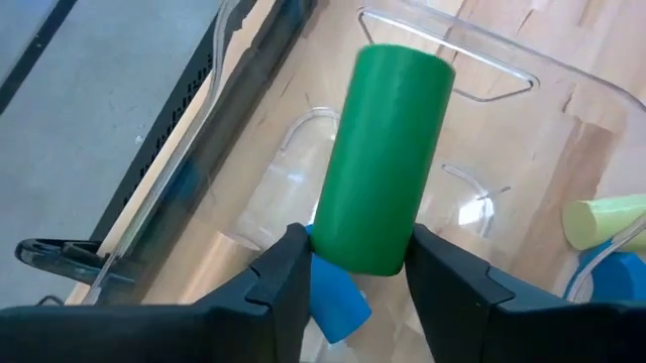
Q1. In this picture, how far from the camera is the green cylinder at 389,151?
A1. Maybe 3.4 inches.

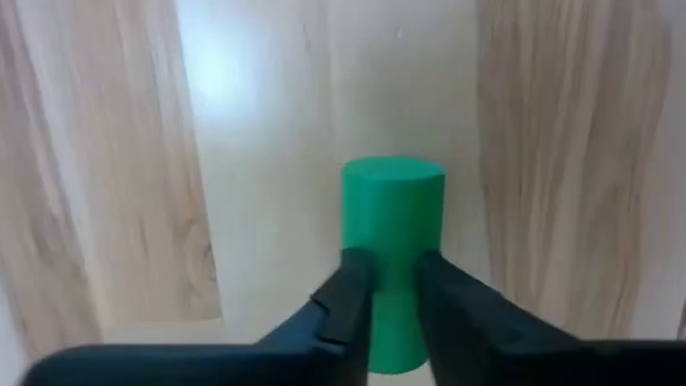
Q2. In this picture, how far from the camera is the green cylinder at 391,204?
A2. Maybe 3.8 inches.

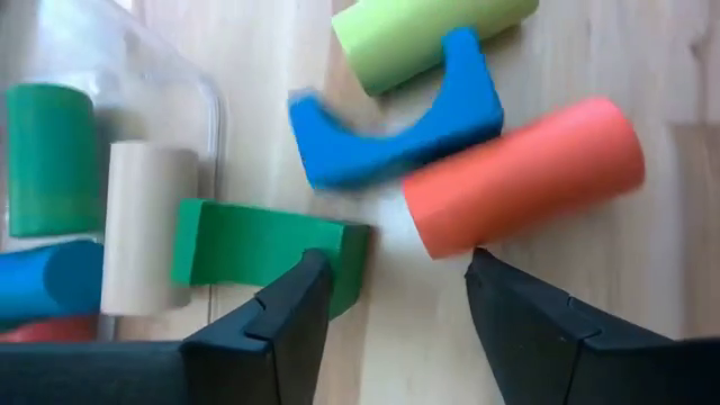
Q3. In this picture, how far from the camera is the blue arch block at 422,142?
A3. Maybe 3.5 inches.

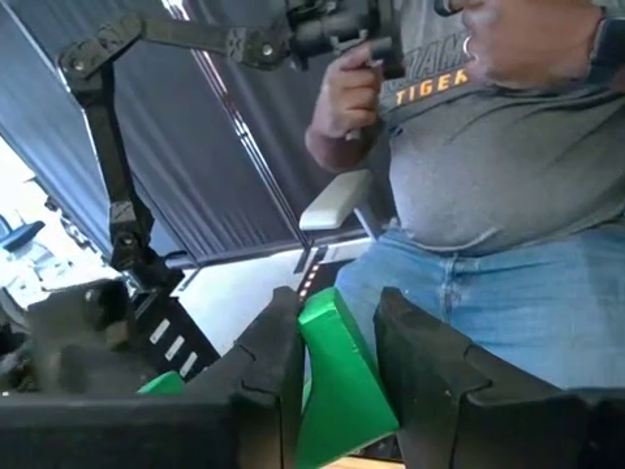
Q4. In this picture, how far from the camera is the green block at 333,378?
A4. Maybe 3.3 inches.

